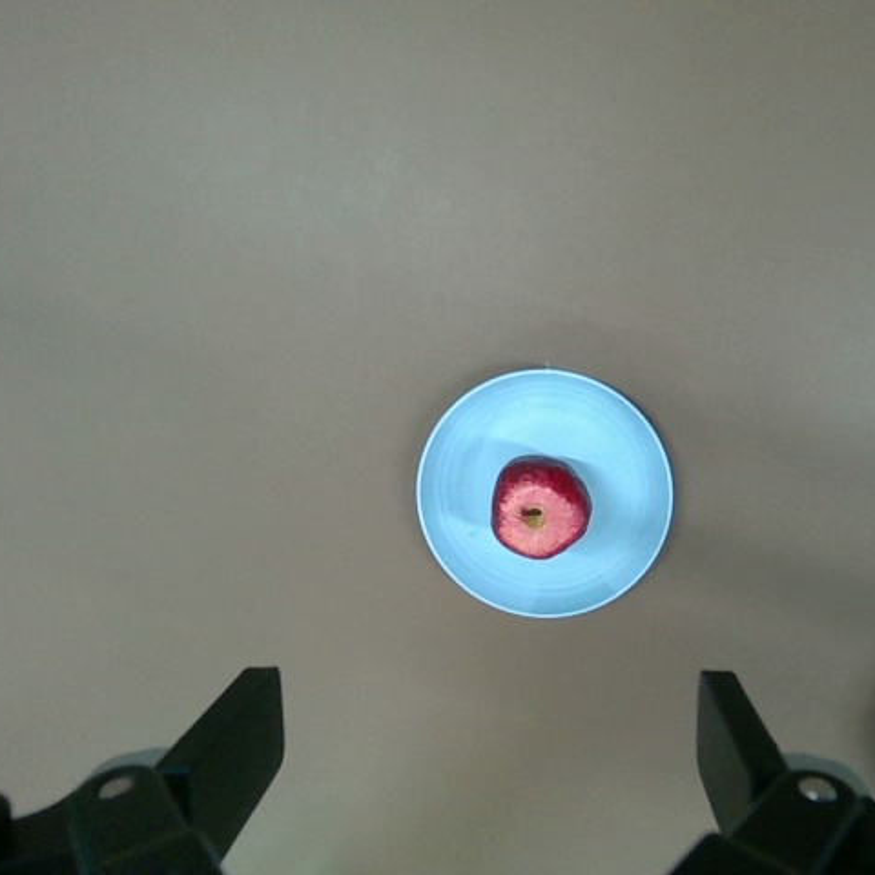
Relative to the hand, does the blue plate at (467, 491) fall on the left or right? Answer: left
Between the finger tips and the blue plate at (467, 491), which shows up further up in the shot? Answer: the blue plate at (467, 491)
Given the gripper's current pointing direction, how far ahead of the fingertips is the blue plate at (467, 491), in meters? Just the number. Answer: 0.408
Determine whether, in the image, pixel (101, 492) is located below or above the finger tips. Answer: above
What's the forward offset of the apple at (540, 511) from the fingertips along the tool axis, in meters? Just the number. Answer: 0.330
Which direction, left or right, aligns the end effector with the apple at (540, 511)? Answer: right
